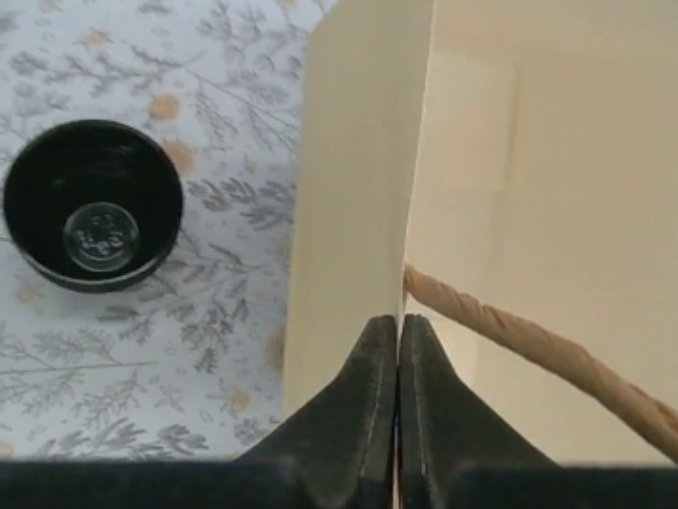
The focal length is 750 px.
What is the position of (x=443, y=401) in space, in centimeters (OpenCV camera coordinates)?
(1.4, 1.9, 9.6)

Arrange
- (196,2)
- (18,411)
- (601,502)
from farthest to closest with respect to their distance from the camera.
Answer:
(196,2) → (18,411) → (601,502)

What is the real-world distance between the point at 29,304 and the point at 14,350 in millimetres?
30

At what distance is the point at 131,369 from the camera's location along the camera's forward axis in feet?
1.67

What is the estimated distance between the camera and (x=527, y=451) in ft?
0.25

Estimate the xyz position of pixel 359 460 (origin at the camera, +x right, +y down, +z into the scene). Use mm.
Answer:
(2, 21, 78)

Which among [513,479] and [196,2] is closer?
[513,479]

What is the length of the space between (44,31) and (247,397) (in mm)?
291

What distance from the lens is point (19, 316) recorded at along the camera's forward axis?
49.6 centimetres

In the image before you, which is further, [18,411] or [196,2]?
[196,2]

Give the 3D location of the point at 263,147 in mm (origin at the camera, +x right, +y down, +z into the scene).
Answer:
(-55, -80, 558)

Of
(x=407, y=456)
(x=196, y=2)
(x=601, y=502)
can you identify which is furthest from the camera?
(x=196, y=2)

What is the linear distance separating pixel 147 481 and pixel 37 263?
38.0 centimetres

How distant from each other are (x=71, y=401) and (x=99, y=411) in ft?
0.06

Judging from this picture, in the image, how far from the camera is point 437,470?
0.07m

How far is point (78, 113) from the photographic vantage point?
1.736 feet

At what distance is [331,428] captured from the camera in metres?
0.09

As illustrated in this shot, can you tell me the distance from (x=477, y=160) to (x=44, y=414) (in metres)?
0.35

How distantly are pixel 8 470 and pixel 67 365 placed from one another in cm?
49.2

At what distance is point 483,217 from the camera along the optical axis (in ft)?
0.92

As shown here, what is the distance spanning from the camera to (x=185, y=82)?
1.812ft

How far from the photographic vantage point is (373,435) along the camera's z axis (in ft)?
0.28
